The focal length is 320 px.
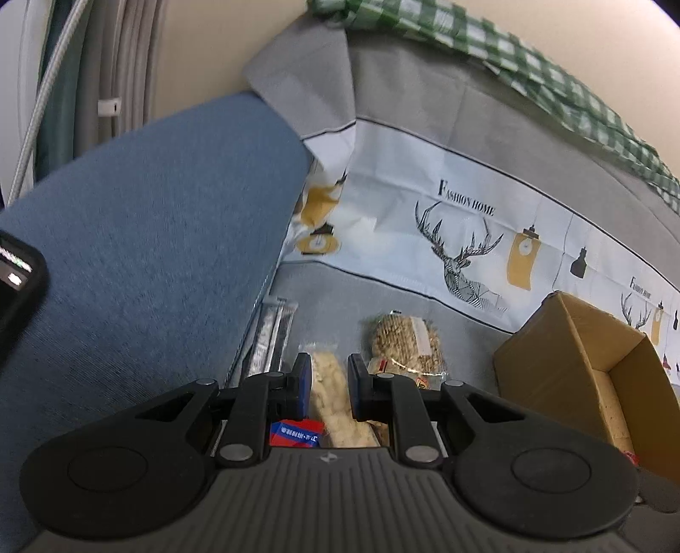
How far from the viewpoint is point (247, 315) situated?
0.247m

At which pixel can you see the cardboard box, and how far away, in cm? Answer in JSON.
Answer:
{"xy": [565, 366], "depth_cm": 24.4}

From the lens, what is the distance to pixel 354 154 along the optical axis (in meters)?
0.467

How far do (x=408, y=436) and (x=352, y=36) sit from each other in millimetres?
527

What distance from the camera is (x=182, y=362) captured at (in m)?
0.131

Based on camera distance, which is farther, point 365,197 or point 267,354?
point 365,197

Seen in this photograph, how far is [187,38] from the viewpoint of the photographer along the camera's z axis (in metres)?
0.532

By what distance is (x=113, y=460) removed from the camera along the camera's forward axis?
4.7cm

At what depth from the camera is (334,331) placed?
0.333 metres

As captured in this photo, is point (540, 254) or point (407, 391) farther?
point (540, 254)

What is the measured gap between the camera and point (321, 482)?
0.052m

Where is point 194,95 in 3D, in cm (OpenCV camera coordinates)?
(-33.8, -47.0, 62.8)

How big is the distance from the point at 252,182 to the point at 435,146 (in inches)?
14.07

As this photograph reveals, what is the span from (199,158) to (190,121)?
8.4cm

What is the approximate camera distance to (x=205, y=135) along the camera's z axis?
23.6 centimetres

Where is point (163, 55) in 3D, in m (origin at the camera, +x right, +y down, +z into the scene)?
(-0.424, -0.581, 0.556)

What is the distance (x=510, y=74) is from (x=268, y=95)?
401 millimetres

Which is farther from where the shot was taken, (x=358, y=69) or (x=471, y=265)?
(x=471, y=265)
